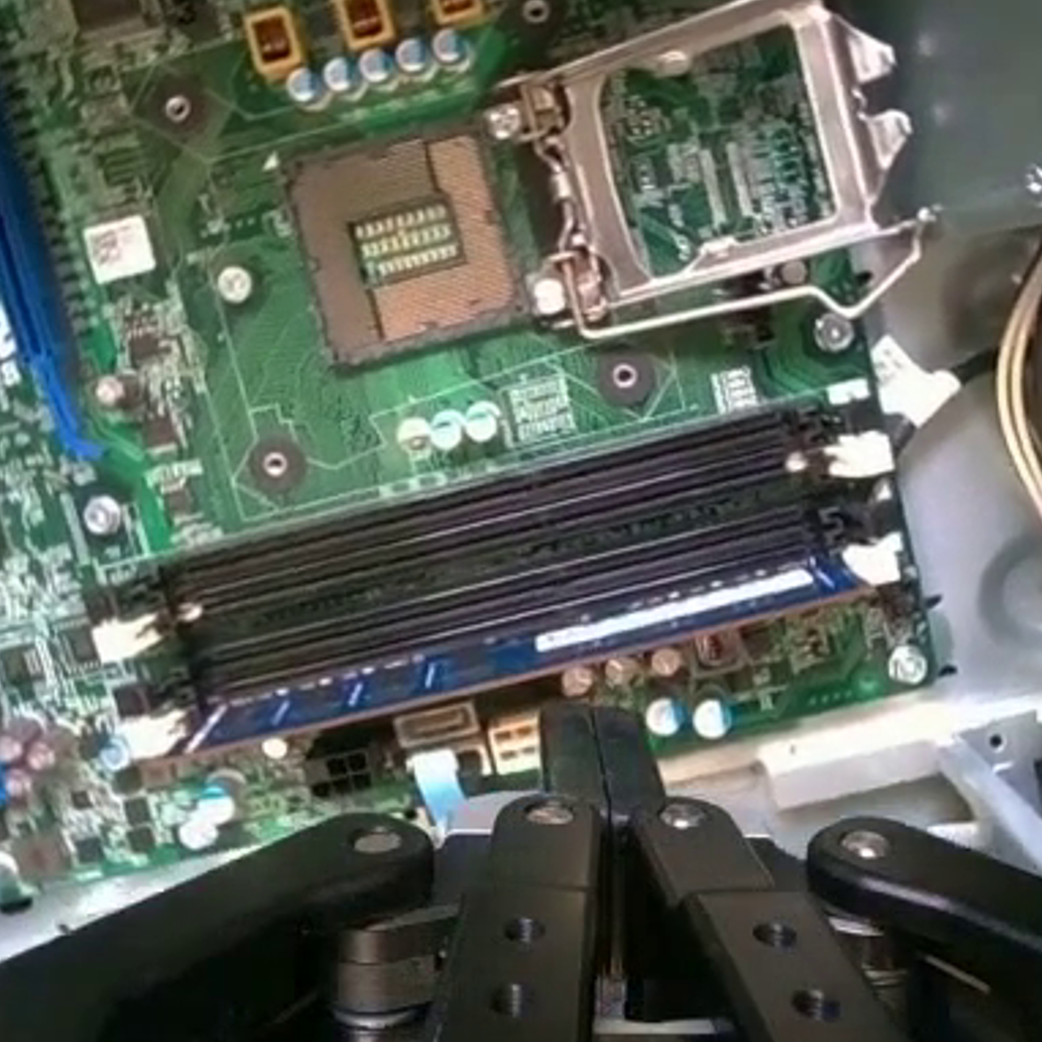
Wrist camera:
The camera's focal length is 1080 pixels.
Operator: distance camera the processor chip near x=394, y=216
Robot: The depth is 21.8 centimeters.
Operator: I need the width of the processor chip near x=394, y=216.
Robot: About 3.9 centimeters.
